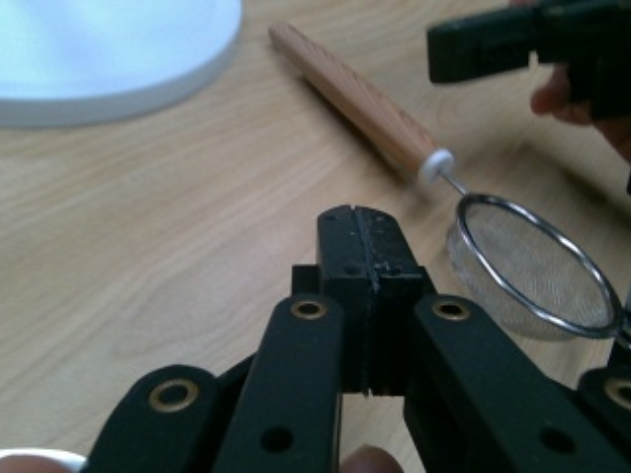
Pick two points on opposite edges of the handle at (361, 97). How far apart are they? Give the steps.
Physical span ≈ 2.1 cm
Edges: (345, 114), (373, 85)
Span in the image = sqrt((373 - 345)^2 + (114 - 85)^2) = 40 px
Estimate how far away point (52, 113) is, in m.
0.154
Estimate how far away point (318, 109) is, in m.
0.216
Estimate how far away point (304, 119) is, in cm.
20.9
